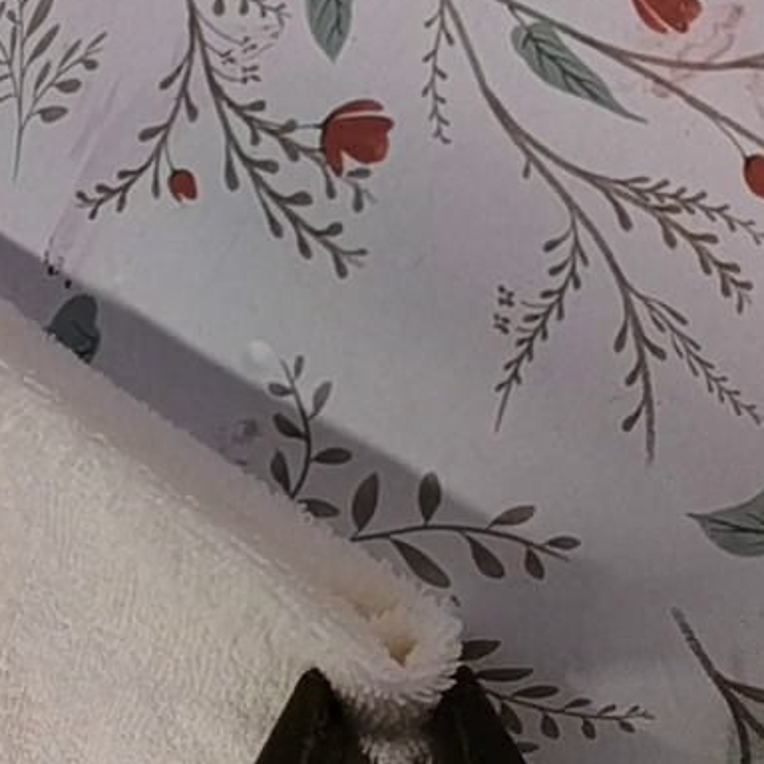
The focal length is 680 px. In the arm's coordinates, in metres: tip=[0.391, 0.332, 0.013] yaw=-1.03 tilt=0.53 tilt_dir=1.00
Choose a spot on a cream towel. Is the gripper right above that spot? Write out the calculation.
Cream towel: pixel (62, 619)
Going straight down, the gripper lands at: (395, 679)
Offset right in the picture: about -0.054 m
Offset up in the picture: about 0.008 m
Picture right, in the arm's axes = (cos(yaw), sin(yaw)) = (cos(-1.03), sin(-1.03)) = (0.515, -0.857)
Picture up, in the arm's axes = (-sin(yaw), cos(yaw)) = (0.857, 0.515)
Move = offset right * picture right + offset up * picture up = -0.054 * (0.515, -0.857) + 0.008 * (0.857, 0.515) = (-0.021, 0.050) m
New position = tip + move = (0.391, 0.332) + (-0.021, 0.050) = (0.370, 0.382) m
Length of the move = sqrt((-0.021)^2 + 0.050^2) = 0.054 m
Lined up (within 0.02 m)? 0.054 >= 0.02, so no
